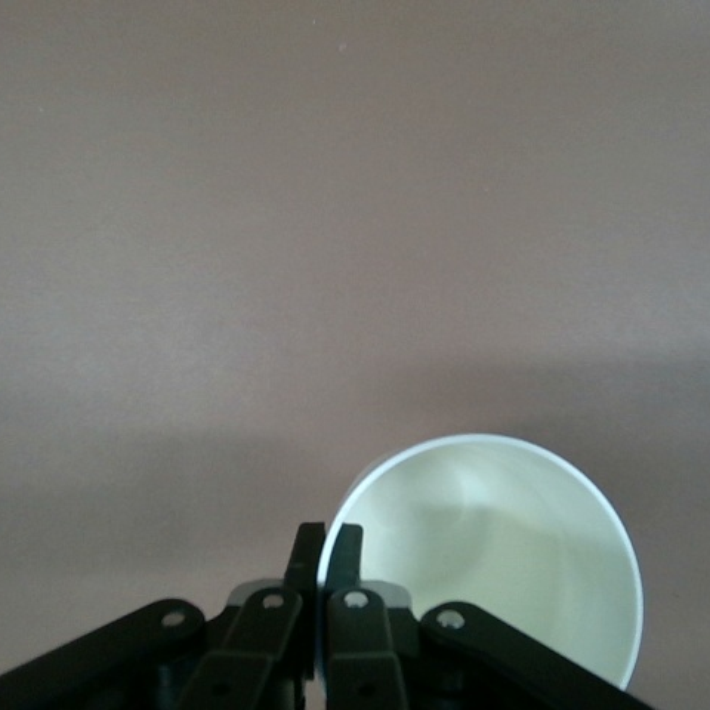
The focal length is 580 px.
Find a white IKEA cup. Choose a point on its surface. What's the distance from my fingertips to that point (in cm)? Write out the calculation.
Where the fingertips would meet: at (328, 578), depth ≈ 16.4 cm
White IKEA cup: at (485, 521), depth ≈ 19.8 cm
Forward = object depth - fingertip depth = 19.8 - 16.4 = 3.4 cm
Right of the fingertips ≈ 5.2 cm
Down from the fingertips ≈ -0.7 cm
Total distance = sqrt(forward^2 + right^2 + down^2) = sqrt(3.4^2 + 5.2^2 + (-0.7)^2) = 6.3 cm
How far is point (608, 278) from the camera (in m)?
0.33
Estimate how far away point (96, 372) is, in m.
0.33
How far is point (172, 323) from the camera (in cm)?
32.6
